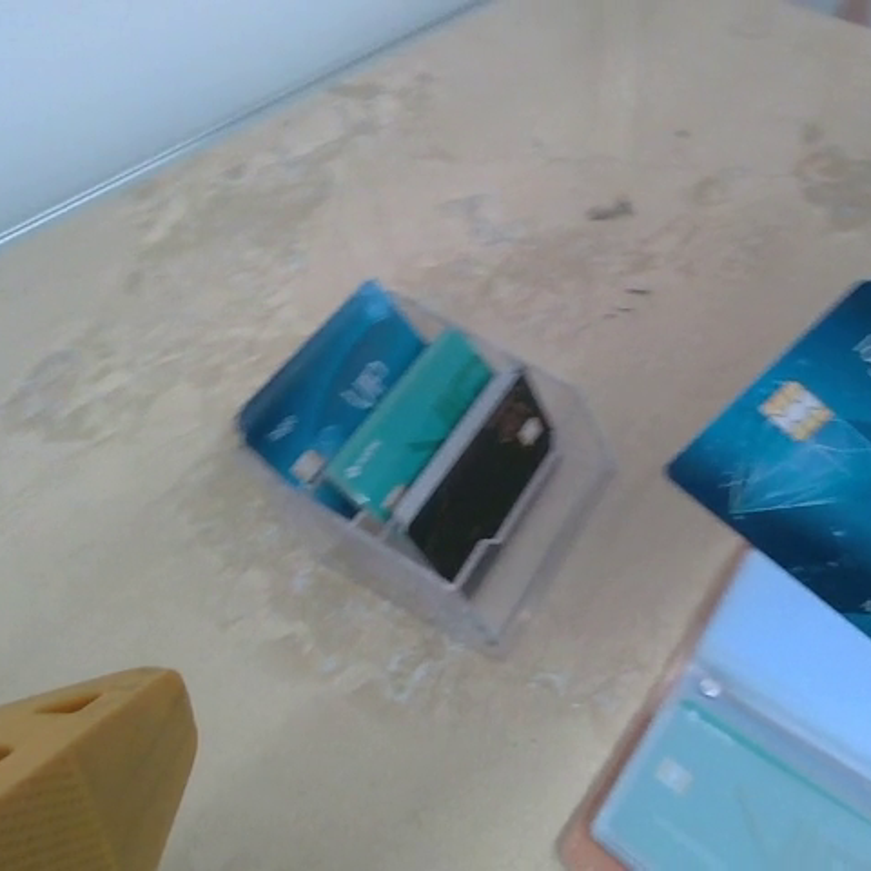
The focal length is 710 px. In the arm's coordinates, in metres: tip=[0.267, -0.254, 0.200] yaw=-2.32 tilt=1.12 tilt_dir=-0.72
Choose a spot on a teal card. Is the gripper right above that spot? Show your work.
Teal card: at (677, 799)
Spot straight below the gripper: (553, 863)
Error right in the picture: about 0.043 m
Error up in the picture: about 0.018 m
Picture right, in the arm's axes = (cos(yaw), sin(yaw)) = (cos(-2.32), sin(-2.32)) = (-0.681, -0.732)
Picture up, in the arm's axes = (-sin(yaw), cos(yaw)) = (0.732, -0.681)
Move = error right * picture right + error up * picture up = 0.043 * (-0.681, -0.732) + 0.018 * (0.732, -0.681) = (-0.016, -0.044) m
Target = tip + move = (0.267, -0.254) + (-0.016, -0.044) = (0.251, -0.298) m
Distance to move = sqrt((-0.016)^2 + (-0.044)^2) = 0.047 m
Lined up (within 0.02 m)? 0.047 >= 0.02, so no
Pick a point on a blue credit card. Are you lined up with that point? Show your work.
Blue credit card: at (866, 476)
Spot straight below the gripper: (553, 863)
Error right in the picture: about 0.065 m
Error up in the picture: about 0.048 m
Picture right, in the arm's axes = (cos(yaw), sin(yaw)) = (cos(-2.32), sin(-2.32)) = (-0.681, -0.732)
Picture up, in the arm's axes = (-sin(yaw), cos(yaw)) = (0.732, -0.681)
Move = error right * picture right + error up * picture up = 0.065 * (-0.681, -0.732) + 0.048 * (0.732, -0.681) = (-0.009, -0.080) m
Target = tip + move = (0.267, -0.254) + (-0.009, -0.080) = (0.258, -0.334) m
Distance to move = sqrt((-0.009)^2 + (-0.080)^2) = 0.081 m
Lined up (within 0.02 m)? 0.081 >= 0.02, so no
